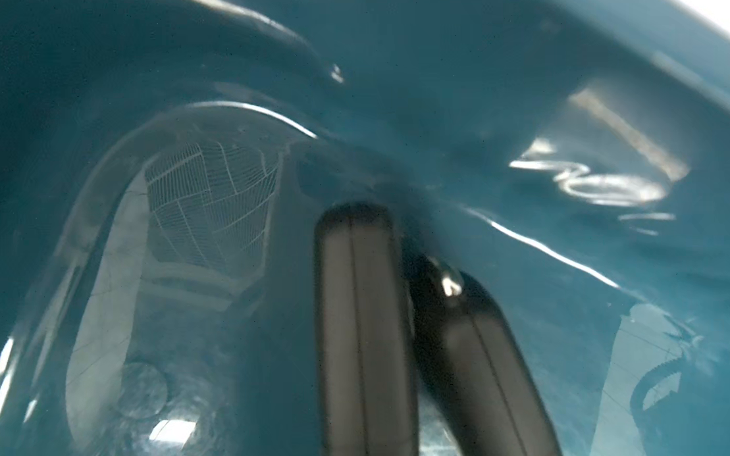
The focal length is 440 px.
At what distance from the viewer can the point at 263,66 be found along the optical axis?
8.9cm

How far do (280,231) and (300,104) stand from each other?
0.083 ft

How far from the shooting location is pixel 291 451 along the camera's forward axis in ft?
0.335

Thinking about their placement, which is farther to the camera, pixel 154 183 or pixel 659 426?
pixel 659 426

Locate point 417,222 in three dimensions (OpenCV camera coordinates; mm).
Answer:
(12, -1, 97)

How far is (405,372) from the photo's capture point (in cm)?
6.6

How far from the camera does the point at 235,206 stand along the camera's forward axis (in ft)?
0.308

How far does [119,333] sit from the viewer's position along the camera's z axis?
9.5 cm

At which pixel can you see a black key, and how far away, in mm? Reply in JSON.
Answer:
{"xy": [363, 382], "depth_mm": 65}

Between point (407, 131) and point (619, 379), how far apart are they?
0.078 meters

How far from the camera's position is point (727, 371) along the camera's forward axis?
0.365 ft

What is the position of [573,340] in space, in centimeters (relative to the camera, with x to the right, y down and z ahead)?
(5.0, 2.5, 10.5)

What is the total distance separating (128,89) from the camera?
0.087m

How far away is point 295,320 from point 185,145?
41mm

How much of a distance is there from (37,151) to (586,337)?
0.401 feet

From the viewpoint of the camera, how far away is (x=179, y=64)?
87 mm

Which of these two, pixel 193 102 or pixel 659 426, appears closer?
pixel 193 102
